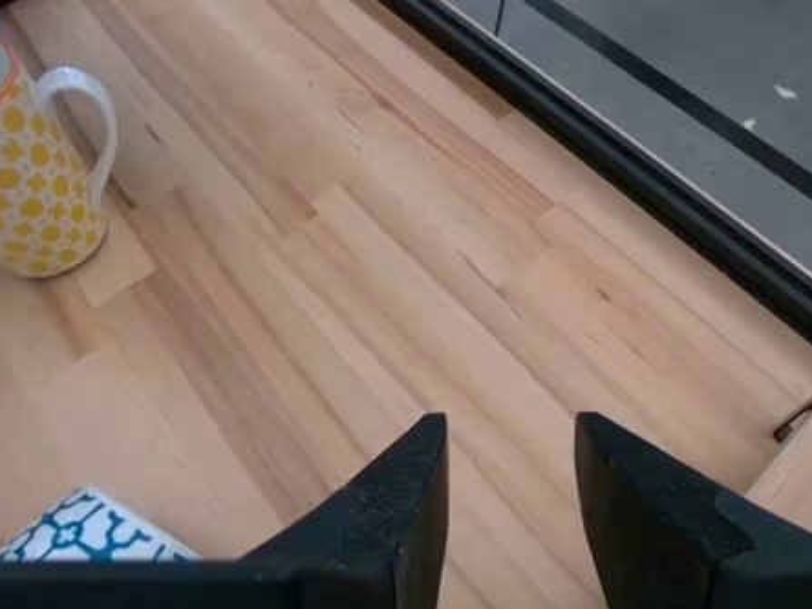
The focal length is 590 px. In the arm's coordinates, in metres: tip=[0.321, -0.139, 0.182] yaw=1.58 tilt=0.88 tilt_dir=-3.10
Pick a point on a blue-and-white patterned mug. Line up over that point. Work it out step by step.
Blue-and-white patterned mug: pixel (90, 529)
Going straight down, the gripper lands at: (498, 578)
Gap right in the image ~ -0.151 m
Gap up in the image ~ 0.005 m
Image right, in the arm's axes = (cos(yaw), sin(yaw)) = (cos(1.58), sin(1.58)) = (-0.009, 1.000)
Image up, in the arm's axes = (-sin(yaw), cos(yaw)) = (-1.000, -0.009)
Move = gap right * image right + gap up * image up = -0.151 * (-0.009, 1.000) + 0.005 * (-1.000, -0.009) = (-0.004, -0.151) m
Goal = tip + move = (0.321, -0.139) + (-0.004, -0.151) = (0.317, -0.290) m
Length of the move = sqrt((-0.004)**2 + (-0.151)**2) = 0.151 m
Lined up already (within 0.02 m)? 0.151 >= 0.02, so no
